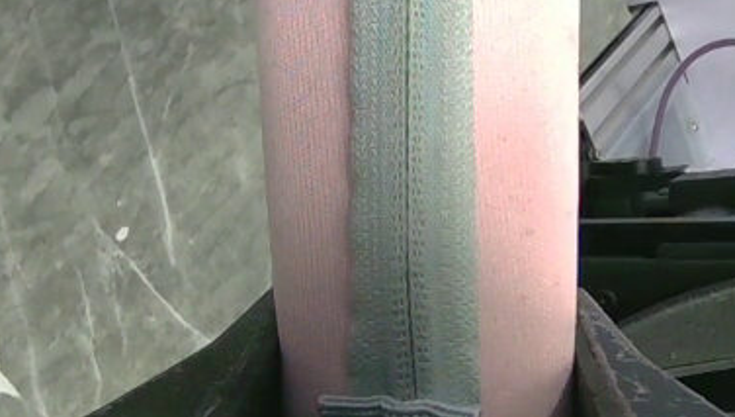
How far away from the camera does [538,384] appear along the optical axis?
0.337 ft

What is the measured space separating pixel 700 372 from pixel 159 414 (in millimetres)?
151

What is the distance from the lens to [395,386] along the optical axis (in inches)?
3.93

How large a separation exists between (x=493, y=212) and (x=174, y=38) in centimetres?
39.9

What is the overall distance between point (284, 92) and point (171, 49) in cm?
38.5

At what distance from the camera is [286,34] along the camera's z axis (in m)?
0.101

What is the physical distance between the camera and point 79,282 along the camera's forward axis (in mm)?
434

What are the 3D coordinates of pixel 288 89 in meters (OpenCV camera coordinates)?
(-0.009, -0.014, 0.101)

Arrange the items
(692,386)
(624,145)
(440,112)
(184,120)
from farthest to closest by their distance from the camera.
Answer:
(624,145) → (184,120) → (692,386) → (440,112)

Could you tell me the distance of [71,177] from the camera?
43.3cm

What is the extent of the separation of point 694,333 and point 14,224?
327 millimetres

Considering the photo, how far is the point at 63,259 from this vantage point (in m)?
0.429

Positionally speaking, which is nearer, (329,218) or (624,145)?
(329,218)

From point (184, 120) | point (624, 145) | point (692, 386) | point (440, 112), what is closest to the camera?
point (440, 112)

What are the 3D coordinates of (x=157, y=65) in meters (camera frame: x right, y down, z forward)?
(-0.109, -0.075, 0.463)

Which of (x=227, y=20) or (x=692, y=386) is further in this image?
(x=227, y=20)

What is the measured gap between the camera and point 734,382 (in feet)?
0.654

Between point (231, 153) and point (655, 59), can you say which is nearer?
point (231, 153)

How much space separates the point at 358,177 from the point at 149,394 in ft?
0.109

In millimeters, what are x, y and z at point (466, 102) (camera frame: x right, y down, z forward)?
(12, -12, 97)

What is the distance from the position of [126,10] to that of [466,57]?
389 millimetres

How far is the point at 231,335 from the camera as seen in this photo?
0.388 ft

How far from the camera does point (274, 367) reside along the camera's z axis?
4.30 inches
